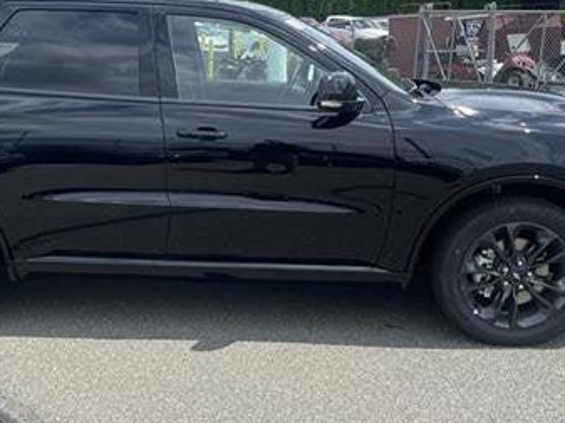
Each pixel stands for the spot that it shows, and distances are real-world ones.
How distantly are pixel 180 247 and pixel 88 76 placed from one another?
3.43ft

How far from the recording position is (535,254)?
4167mm

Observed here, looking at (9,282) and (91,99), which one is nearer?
(91,99)

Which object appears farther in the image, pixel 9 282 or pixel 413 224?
pixel 9 282

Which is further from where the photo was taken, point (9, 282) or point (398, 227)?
point (9, 282)

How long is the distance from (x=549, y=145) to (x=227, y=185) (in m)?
1.64

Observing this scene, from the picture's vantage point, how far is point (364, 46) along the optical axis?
2353 centimetres

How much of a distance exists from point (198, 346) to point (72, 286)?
1.27m

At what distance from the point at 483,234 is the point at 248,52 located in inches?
61.4

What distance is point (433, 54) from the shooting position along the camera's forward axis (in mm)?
15698

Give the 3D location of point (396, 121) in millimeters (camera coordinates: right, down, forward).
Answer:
(582, -462, 4043)

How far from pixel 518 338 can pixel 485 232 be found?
0.60 m

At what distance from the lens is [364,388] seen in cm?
367

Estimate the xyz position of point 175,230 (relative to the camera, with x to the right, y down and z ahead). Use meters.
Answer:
(-0.58, 0.10, 4.11)

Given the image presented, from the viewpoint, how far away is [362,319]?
4490 mm

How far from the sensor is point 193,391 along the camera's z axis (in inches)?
141

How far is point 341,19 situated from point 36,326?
33502 mm

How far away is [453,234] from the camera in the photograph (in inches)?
163

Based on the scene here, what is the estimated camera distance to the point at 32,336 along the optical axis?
13.7 feet

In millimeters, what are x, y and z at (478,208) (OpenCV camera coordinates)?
(1017, -12, 4122)

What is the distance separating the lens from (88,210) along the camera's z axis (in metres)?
4.08
